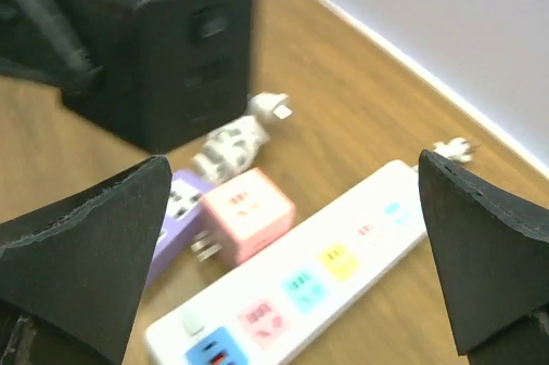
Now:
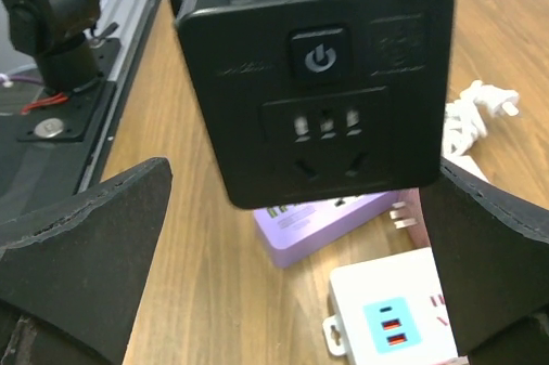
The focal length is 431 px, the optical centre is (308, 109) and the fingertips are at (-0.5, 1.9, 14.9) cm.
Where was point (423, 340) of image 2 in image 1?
[250, 360]
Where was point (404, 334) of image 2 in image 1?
[232, 362]
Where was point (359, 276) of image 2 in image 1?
[178, 323]
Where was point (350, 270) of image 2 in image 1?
[167, 320]
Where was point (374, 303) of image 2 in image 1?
[197, 344]
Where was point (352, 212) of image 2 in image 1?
[160, 253]
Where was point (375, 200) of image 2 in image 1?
[179, 235]
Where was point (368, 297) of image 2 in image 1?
[190, 340]
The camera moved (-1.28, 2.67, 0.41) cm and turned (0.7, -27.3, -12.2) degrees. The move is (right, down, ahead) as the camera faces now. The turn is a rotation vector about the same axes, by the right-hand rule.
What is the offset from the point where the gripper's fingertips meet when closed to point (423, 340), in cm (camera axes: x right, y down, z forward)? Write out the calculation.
Same point in image 1: (250, 360)
Lens distortion: small
Without the rotation = (250, 360) rotated by (-0.7, 27.3, 12.2) degrees = (404, 377)
Parallax in y = 377 - 340 = 37 px
Pixels from centre = 377 - 109 = 268 px
Depth = (focal length * move down - pixels from centre * move ahead) / parallax = (431 * 2.67 - 268 * 0.41) / 37 = (1150.77 - 109.88) / 37 = 1040.89 / 37 = 28.1 cm
Right of the camera: about 7.6 cm
Down from the camera: about 15.3 cm
From the fingertips = (right, down, depth) - fingertips = (7.6, 15.3, 28.1) - (-0.5, 1.9, 14.9) = (8.1, 13.4, 13.2) cm
Would closing now pinch that exact spot? no
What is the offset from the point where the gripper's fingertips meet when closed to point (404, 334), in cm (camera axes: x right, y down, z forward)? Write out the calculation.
Same point in image 1: (232, 362)
Lens distortion: small
Without the rotation = (232, 362) rotated by (-0.7, 27.3, 12.2) degrees = (386, 370)
Parallax in y = 370 - 334 = 36 px
Pixels from centre = 370 - 109 = 261 px
Depth = (focal length * move down - pixels from centre * move ahead) / parallax = (431 * 2.67 - 261 * 0.41) / 36 = (1150.77 - 107.01) / 36 = 1043.76 / 36 = 29.0 cm
Right of the camera: about 6.5 cm
Down from the camera: about 15.4 cm
From the fingertips = (right, down, depth) - fingertips = (6.5, 15.4, 29.0) - (-0.5, 1.9, 14.9) = (7.0, 13.5, 14.1) cm
Would closing now pinch that exact spot? no
